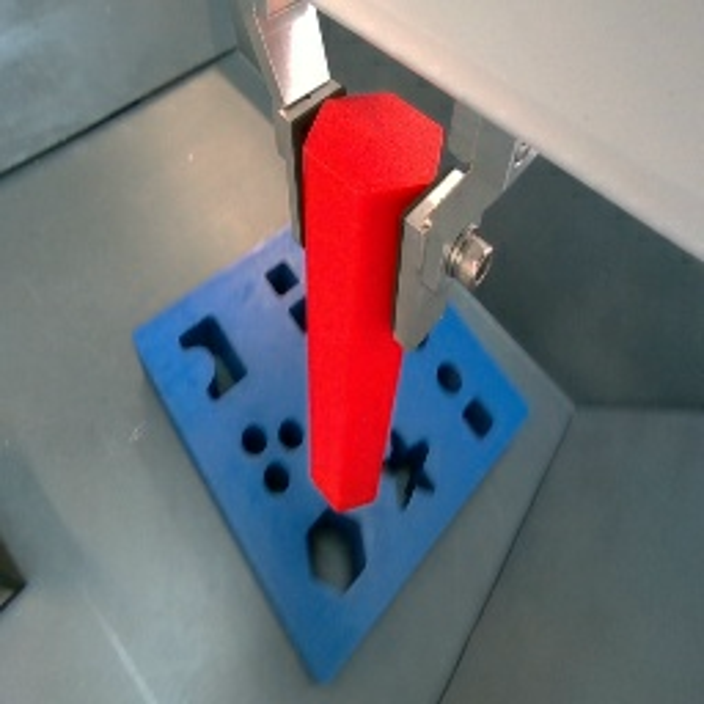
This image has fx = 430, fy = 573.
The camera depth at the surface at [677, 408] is 36.4 centimetres.
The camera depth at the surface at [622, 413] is 38.7 centimetres.
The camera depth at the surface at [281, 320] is 34.7 centimetres.
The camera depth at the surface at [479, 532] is 36.2 centimetres.
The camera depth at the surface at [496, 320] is 44.8 centimetres.
